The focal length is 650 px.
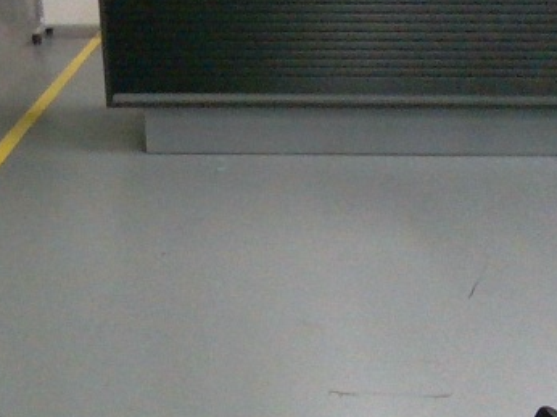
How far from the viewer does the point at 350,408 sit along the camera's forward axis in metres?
0.94

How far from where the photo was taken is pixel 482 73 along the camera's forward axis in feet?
5.82

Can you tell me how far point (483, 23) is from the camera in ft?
5.67

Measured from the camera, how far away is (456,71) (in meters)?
1.76

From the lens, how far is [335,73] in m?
1.74

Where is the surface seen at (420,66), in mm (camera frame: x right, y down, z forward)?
(357, -355, 1752)

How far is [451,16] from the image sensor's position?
1714 mm

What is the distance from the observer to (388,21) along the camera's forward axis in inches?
67.09

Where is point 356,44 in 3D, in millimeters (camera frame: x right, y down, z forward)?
(190, -407, 1716)

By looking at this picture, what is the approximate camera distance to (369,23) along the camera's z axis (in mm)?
1701

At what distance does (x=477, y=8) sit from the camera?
1.71m
